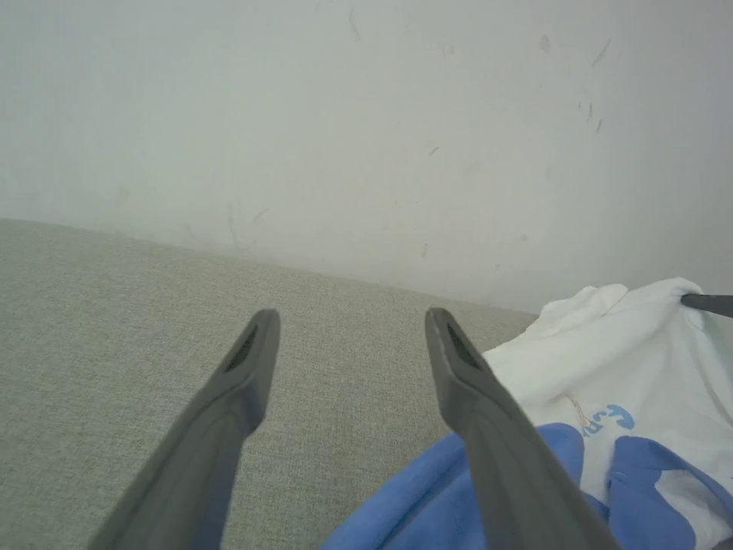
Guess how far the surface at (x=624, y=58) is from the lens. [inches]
15.5 in
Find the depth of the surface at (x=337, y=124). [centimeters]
43.8 cm
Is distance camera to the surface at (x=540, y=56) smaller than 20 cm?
no
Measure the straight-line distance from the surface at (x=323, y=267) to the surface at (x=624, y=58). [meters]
0.438 m
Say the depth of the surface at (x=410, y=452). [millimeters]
205 mm
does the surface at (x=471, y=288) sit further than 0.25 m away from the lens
yes
